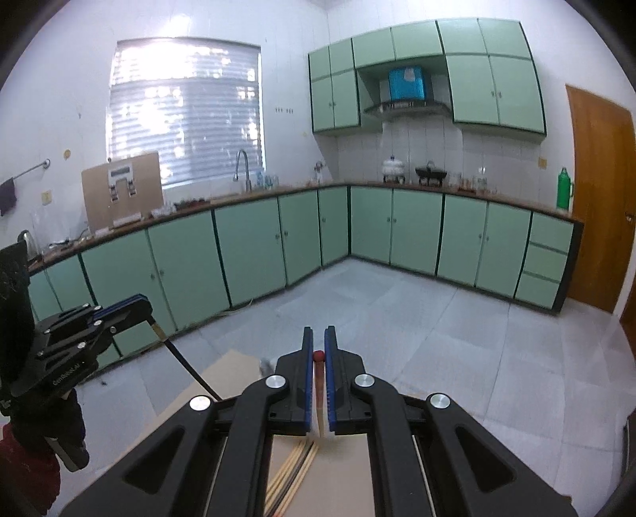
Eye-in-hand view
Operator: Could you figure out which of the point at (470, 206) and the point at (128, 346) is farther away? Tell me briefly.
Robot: I think the point at (470, 206).
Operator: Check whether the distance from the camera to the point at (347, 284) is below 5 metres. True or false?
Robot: True.
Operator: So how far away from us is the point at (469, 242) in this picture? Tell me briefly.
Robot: I'd say 1.65 metres.
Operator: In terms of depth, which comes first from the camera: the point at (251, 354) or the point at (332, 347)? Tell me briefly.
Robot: That would be the point at (332, 347).
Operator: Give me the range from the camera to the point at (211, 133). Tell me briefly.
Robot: It's roughly 1.68 metres from the lens.
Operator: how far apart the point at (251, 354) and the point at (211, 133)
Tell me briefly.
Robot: About 1.76 metres apart.
